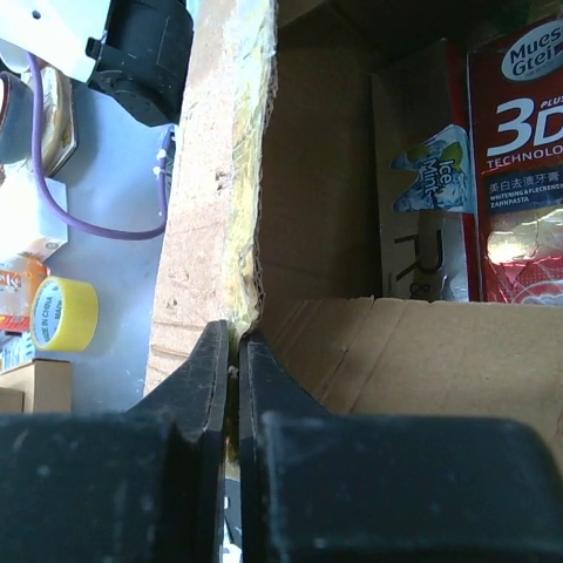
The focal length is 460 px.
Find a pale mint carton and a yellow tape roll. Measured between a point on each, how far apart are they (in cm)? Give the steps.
Pale mint carton: at (425, 199), depth ≈ 23.5 cm
Yellow tape roll: at (65, 314), depth ≈ 53.0 cm
Offset across the image ≈ 31.1 cm
Depth offset = 53.0 - 23.5 = 29.5 cm
Distance = sqrt(offset across the image^2 + depth offset^2) = sqrt(31.1^2 + 29.5^2) = 42.9 cm
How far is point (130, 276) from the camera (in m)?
0.520
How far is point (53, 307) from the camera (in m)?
0.558
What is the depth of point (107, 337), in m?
0.533
